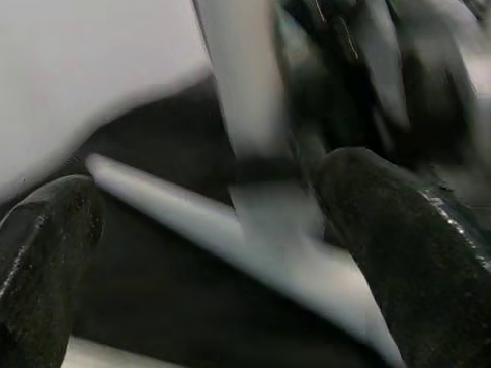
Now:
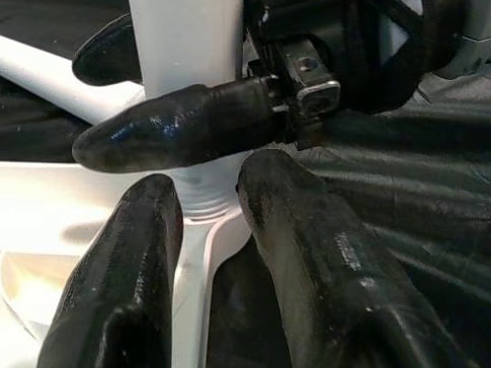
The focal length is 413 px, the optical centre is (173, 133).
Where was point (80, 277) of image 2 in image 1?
on the gripper
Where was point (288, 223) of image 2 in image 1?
on the gripper
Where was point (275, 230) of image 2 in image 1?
on the gripper
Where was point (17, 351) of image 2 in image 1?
out of view
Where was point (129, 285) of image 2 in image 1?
on the gripper
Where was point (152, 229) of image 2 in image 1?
on the gripper
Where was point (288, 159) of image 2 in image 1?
on the gripper
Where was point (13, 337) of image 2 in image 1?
out of view
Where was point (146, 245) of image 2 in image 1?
on the gripper
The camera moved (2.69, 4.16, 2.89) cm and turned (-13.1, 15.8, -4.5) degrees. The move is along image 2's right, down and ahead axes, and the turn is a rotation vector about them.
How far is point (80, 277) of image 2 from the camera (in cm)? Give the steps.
Same point in image 1: it moves with the camera, so can't triangulate
Depth by eye ≈ 6.5 cm
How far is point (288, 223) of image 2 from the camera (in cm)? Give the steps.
Same point in image 1: it moves with the camera, so can't triangulate
Depth by eye ≈ 7.1 cm
